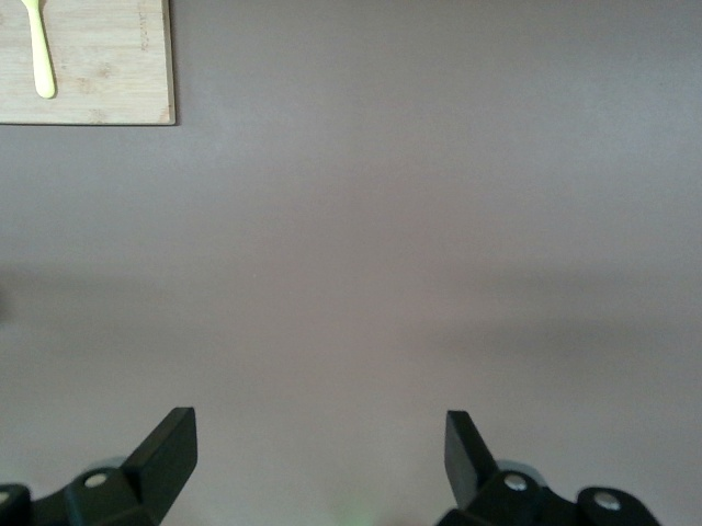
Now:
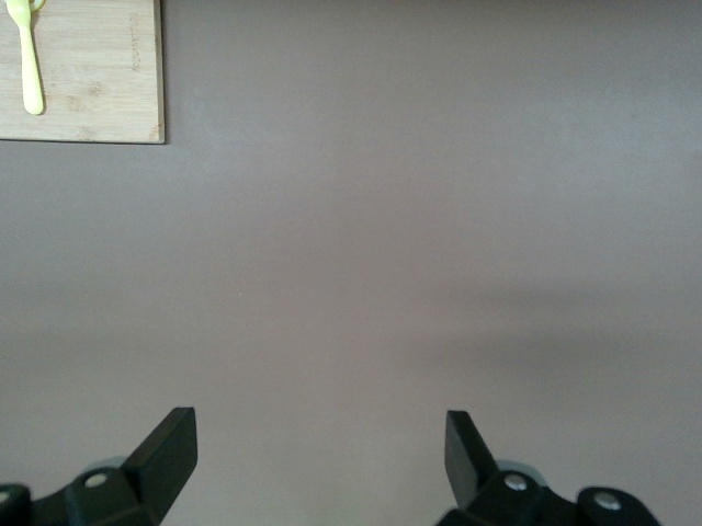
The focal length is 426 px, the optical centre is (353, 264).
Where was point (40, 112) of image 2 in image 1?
[51, 95]
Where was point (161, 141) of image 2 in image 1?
[172, 122]
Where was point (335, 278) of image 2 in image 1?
[349, 259]
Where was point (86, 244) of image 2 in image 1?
[101, 228]
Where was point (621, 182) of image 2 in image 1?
[646, 155]
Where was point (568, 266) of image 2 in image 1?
[589, 244]
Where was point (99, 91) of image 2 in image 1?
[108, 72]
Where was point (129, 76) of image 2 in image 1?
[138, 56]
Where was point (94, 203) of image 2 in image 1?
[108, 186]
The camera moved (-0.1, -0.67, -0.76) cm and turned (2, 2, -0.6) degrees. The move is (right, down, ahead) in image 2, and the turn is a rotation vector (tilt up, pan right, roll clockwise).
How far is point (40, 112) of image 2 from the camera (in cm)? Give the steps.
Same point in image 1: (51, 95)
Lens distortion: small
Corrected for the turn = (51, 95) rotated by (-2, -2, 0.6) degrees = (34, 105)
Shift in y = 105 - 112 = -7 px, too small to triangulate
Depth: about 54.5 cm
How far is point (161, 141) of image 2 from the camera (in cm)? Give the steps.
Same point in image 1: (172, 122)
Lens distortion: small
Corrected for the turn = (172, 122) rotated by (-2, -2, 0.6) degrees = (158, 134)
Shift in y = 134 - 141 = -7 px, too small to triangulate
Depth: about 55.3 cm
